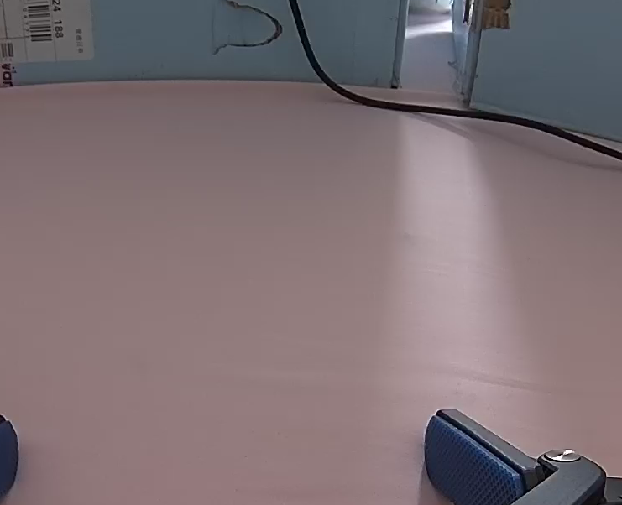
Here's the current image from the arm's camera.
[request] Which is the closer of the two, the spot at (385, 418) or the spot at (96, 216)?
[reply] the spot at (385, 418)
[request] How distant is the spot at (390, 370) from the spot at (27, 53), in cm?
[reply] 27 centimetres
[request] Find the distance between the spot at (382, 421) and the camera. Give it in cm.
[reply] 16 centimetres
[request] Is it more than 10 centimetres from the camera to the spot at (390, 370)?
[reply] yes
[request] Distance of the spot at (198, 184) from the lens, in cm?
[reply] 25 centimetres
